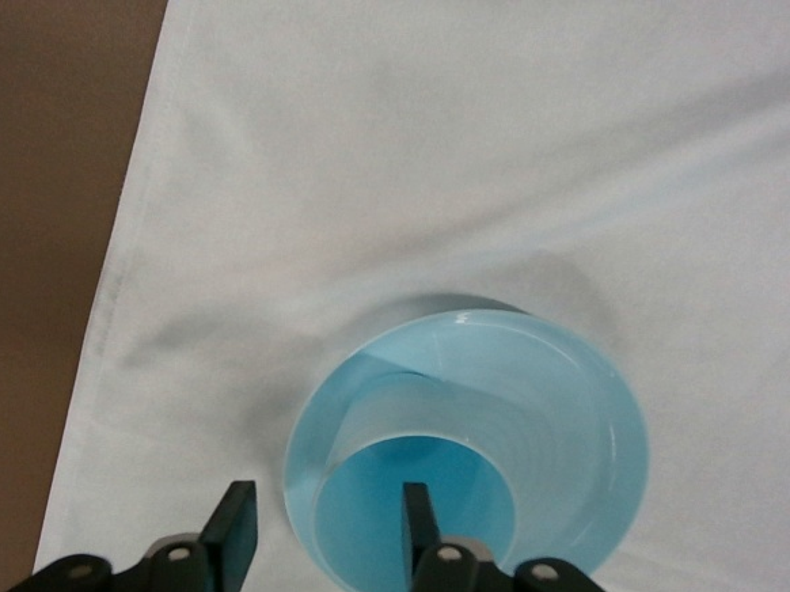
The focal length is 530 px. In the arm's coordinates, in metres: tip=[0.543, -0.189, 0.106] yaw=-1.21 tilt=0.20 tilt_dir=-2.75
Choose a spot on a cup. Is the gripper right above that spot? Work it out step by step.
Cup: pixel (496, 408)
Spot straight below the gripper: (331, 468)
Gap right in the image ≈ 0.080 m
Gap up in the image ≈ -0.008 m, ignoring height (the point only appears above the landing spot because of the viewpoint)
Image right, in the arm's axes = (cos(yaw), sin(yaw)) = (cos(-1.21), sin(-1.21)) = (0.353, -0.936)
Image up, in the arm's axes = (-sin(yaw), cos(yaw)) = (0.936, 0.353)
Move = gap right * image right + gap up * image up = 0.080 * (0.353, -0.936) + (-0.008) * (0.936, 0.353) = (0.021, -0.078) m
Goal = tip + move = (0.543, -0.189) + (0.021, -0.078) = (0.564, -0.267) m
Length of the move = sqrt(0.021^2 + (-0.078)^2) = 0.081 m
Lined up (within 0.02 m)? 0.081 >= 0.02, so no
